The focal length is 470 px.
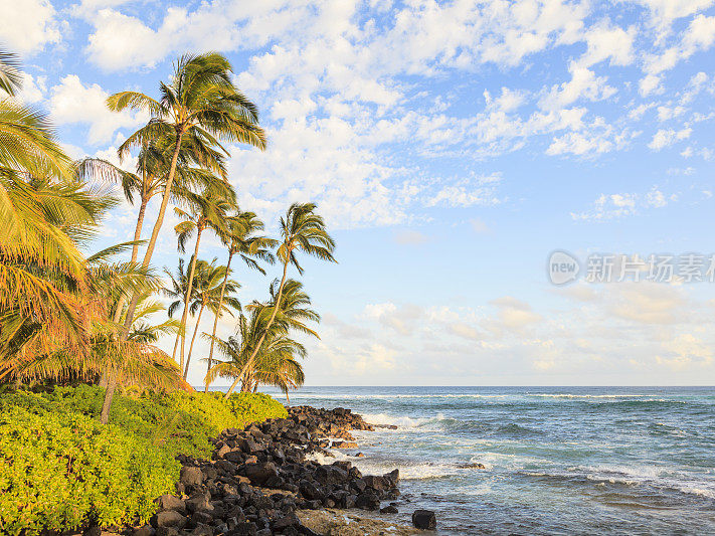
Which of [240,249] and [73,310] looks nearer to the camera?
[73,310]

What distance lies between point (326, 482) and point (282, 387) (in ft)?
73.4

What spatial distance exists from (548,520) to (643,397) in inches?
2747

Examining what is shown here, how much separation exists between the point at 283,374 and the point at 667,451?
892 inches

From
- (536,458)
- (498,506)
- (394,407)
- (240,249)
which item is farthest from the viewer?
(394,407)

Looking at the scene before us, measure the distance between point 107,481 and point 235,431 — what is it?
10716 millimetres

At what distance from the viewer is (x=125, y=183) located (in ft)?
49.2

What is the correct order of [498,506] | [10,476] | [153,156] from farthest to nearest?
[153,156], [498,506], [10,476]

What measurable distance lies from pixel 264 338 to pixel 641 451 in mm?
19622

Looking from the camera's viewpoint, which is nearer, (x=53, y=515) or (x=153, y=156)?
(x=53, y=515)

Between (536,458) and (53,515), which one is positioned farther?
(536,458)

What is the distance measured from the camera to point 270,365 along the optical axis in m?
30.5

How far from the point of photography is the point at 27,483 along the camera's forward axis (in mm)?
6316

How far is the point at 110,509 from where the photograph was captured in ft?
22.7

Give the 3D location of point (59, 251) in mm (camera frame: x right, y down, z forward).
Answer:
(-5315, -286, 8508)

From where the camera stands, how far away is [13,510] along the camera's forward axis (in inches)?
236

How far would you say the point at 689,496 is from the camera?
11694 millimetres

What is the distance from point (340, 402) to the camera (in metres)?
62.0

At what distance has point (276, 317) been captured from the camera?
91.6ft

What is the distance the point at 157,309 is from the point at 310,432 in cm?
1240

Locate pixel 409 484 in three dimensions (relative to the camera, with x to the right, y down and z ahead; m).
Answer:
(1.44, 5.94, 12.82)

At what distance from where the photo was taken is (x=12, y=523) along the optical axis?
601cm

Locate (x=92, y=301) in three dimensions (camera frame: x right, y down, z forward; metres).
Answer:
(-5.37, 0.67, 9.62)
